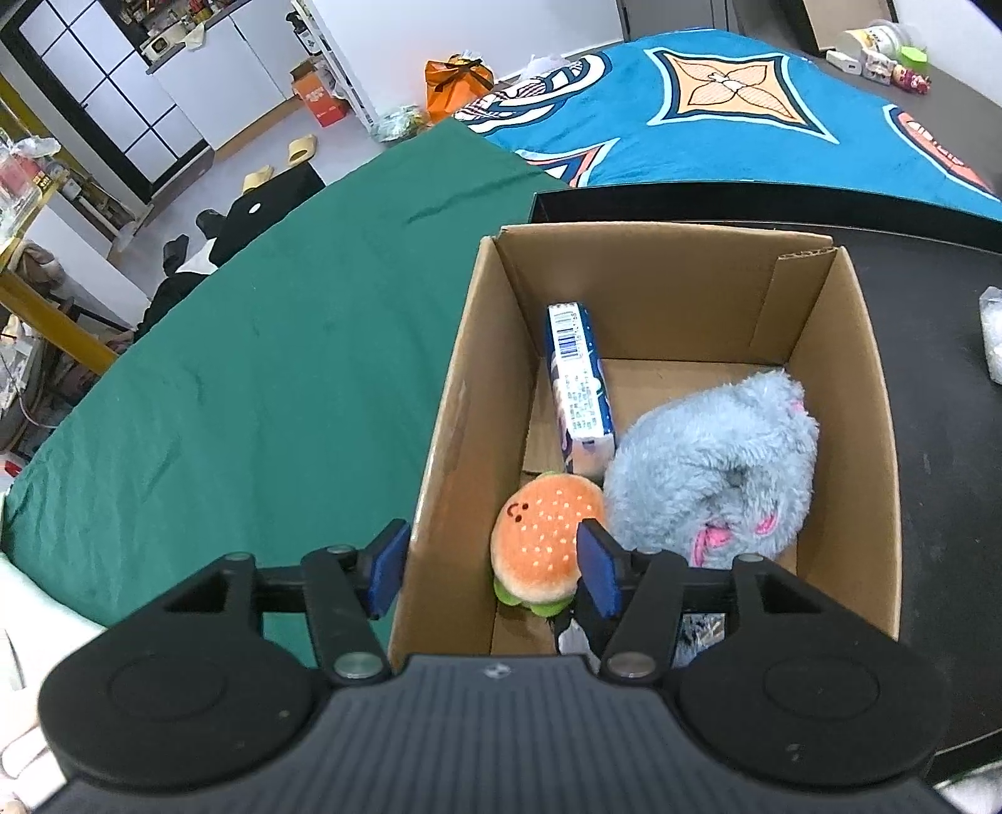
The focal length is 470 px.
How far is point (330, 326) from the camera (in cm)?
34.3
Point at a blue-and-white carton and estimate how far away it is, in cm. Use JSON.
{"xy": [577, 382], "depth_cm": 17.7}
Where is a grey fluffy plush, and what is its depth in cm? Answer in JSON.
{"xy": [714, 470], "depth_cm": 14.1}
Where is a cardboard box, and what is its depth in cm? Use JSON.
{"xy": [627, 263], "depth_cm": 17.6}
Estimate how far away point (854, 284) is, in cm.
12.4
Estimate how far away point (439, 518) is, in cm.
14.0
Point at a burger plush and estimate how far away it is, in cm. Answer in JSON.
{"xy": [545, 545], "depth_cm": 17.0}
